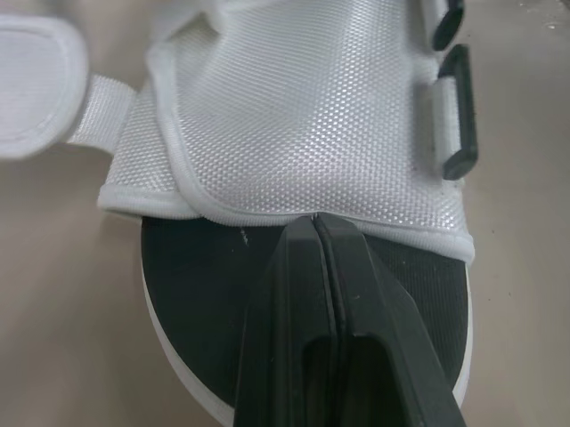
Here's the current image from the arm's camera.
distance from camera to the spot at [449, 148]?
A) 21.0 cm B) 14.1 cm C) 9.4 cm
C
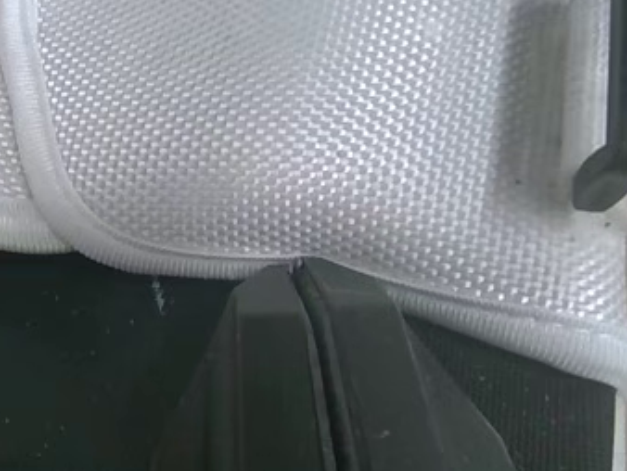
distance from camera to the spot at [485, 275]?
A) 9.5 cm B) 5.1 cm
A
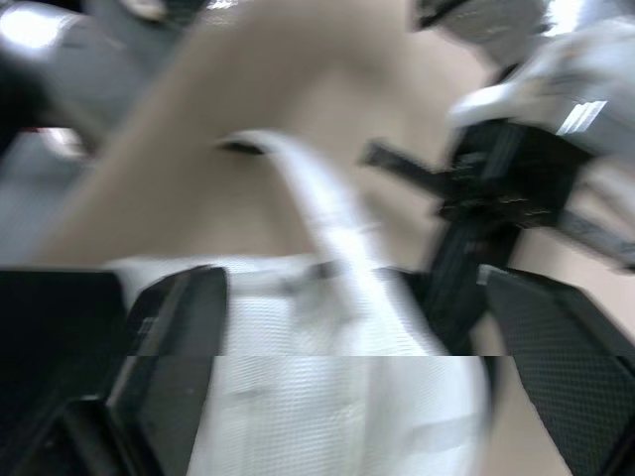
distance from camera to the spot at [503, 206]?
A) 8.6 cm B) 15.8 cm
B
